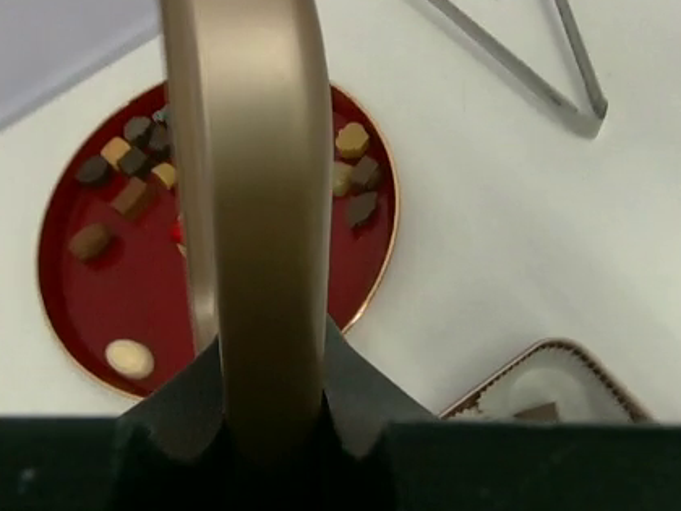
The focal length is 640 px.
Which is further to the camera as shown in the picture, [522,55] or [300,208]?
[522,55]

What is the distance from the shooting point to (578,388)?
41.2 centimetres

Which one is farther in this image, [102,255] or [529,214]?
[102,255]

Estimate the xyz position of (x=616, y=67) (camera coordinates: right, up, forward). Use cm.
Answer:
(21.5, 14.7, 50.8)

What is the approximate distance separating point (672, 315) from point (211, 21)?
431 millimetres

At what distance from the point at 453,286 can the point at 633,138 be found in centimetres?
17.4

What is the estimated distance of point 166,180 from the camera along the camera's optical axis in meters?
0.517

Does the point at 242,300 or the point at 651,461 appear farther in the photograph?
the point at 242,300

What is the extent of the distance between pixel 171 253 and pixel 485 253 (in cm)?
24.4

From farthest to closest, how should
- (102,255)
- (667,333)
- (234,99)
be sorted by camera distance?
(102,255) → (667,333) → (234,99)

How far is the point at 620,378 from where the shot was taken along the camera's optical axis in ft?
1.357

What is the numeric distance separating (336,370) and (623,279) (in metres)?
0.387

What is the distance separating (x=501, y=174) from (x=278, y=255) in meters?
0.444

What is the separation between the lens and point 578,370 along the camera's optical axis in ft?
1.315

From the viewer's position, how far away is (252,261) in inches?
2.62

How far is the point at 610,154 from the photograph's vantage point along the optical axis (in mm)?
478

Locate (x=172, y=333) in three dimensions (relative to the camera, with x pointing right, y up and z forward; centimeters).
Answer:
(-12.8, -5.9, 47.9)

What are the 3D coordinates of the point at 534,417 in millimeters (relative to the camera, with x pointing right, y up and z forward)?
(118, -99, 401)

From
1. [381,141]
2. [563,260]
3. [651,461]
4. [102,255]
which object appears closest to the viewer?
[651,461]

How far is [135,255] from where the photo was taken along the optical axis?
1.687 feet

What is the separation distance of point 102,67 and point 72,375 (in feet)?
1.049

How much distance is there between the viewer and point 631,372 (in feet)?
1.360

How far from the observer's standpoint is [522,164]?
488mm
